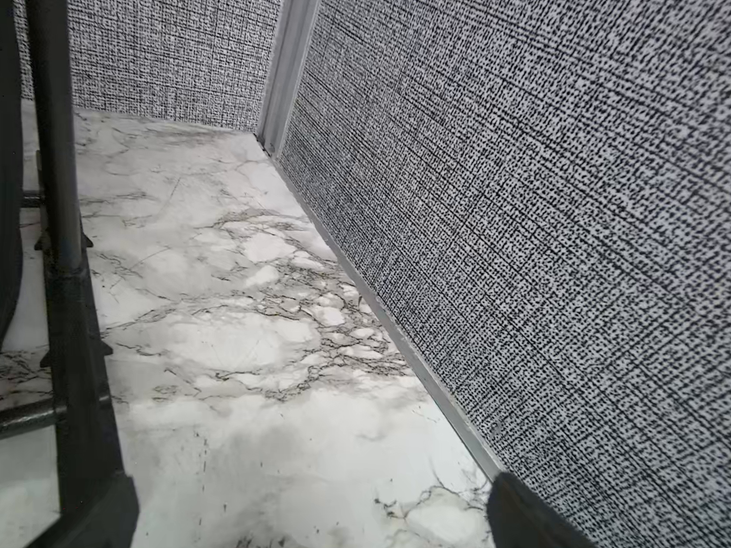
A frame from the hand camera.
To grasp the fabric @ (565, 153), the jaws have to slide right.
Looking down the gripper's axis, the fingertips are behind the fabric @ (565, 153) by 0.23 m.
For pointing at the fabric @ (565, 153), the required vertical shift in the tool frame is up.
